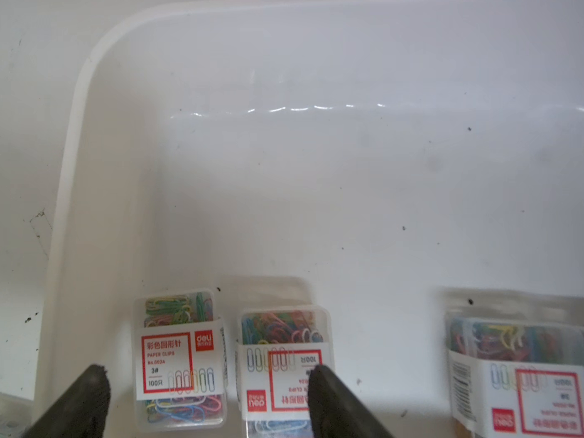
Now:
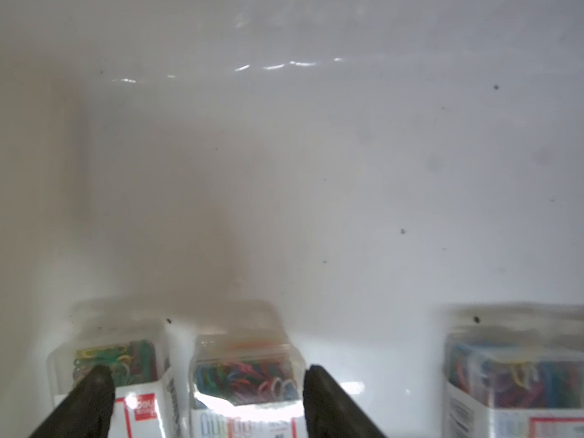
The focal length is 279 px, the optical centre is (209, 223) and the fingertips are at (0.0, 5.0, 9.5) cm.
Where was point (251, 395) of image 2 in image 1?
[286, 341]
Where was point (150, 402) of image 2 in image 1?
[208, 337]
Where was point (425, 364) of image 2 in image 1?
[428, 335]
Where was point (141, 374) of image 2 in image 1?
[200, 319]
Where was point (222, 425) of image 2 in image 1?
[264, 359]
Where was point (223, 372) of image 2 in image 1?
[263, 324]
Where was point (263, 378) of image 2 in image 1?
[295, 329]
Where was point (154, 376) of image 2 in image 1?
[211, 318]
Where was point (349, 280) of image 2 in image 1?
[363, 262]
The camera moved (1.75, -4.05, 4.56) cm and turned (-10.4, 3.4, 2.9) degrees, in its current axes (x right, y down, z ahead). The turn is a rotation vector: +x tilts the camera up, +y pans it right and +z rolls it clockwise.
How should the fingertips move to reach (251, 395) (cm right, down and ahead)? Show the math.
Same point in image 1: (286, 341)
Lens distortion: small
Corrected for the turn = (286, 341) rotated by (10.4, -3.4, -2.9) degrees = (269, 280)
Shift in y = 280 − 395 = -115 px
Pixels from centre = 280 − 223 = 57 px
Depth = (focal length × move down − pixels from centre × move ahead) ÷ shift = (279 × (-4.05) − 57 × 4.56) ÷ (-115) = (-1129.95 − 259.92) ÷ (-115) = -1389.87 ÷ (-115) = 12.1 cm
Right of the camera ≈ 1.8 cm
Down from the camera ≈ 7.0 cm
From the fingertips = (right, down, depth) − fingertips = (1.8, 7.0, 12.1) − (0.0, 5.0, 9.5) = (1.8, 2.0, 2.6) cm
Between the fingers? no
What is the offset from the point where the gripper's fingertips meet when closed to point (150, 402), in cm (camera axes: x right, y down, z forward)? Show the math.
Same point in image 1: (208, 337)
Lens distortion: small
Corrected for the turn = (208, 337) rotated by (10.4, -3.4, -2.9) degrees = (196, 282)
Shift in y = 282 − 402 = -120 px
Pixels from centre = 282 − 223 = 59 px
Depth = (focal length × move down − pixels from centre × move ahead) ÷ shift = (279 × (-4.05) − 59 × 4.56) ÷ (-120) = (-1129.95 − 269.04) ÷ (-120) = -1398.99 ÷ (-120) = 11.7 cm
Right of the camera ≈ -2.5 cm
Down from the camera ≈ 7.0 cm
From the fingertips = (right, down, depth) − fingertips = (-2.5, 7.0, 11.7) − (0.0, 5.0, 9.5) = (-2.5, 2.0, 2.2) cm
Between the fingers? no
